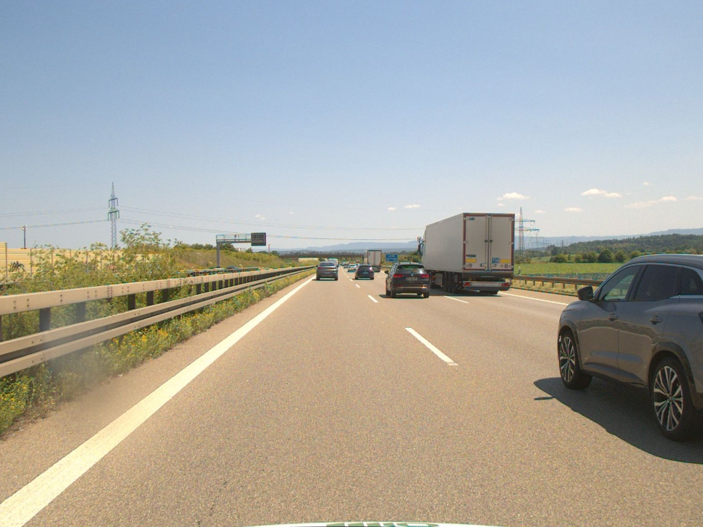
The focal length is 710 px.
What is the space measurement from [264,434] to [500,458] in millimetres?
2120

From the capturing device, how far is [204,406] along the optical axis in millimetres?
7650

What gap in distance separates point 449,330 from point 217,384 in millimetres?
8464

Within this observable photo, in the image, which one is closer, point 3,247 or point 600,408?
point 600,408

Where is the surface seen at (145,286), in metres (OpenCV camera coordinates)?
(-3.75, 0.41, 12.89)

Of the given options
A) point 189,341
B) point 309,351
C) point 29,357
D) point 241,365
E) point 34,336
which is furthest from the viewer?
point 189,341

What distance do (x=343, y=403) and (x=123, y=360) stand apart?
11.5 feet

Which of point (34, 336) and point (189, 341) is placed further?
point (189, 341)

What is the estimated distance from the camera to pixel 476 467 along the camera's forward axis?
5.50 metres

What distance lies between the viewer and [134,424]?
22.4ft

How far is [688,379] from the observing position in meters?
6.13

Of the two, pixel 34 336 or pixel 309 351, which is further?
pixel 309 351

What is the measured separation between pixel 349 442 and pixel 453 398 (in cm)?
235

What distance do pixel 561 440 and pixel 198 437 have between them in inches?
128

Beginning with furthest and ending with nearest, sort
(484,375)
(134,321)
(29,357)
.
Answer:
1. (134,321)
2. (484,375)
3. (29,357)

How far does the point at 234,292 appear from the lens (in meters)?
23.7

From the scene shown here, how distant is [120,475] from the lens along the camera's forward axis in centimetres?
532

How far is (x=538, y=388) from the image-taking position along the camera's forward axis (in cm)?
901

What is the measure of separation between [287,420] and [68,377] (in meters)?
3.05

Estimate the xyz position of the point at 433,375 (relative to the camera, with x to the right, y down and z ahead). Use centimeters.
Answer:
(116, 150, 998)

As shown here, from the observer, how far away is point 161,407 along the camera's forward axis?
771 cm

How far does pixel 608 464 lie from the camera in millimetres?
5545

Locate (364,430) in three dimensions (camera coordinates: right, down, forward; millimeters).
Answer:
(124, 1486, 6637)
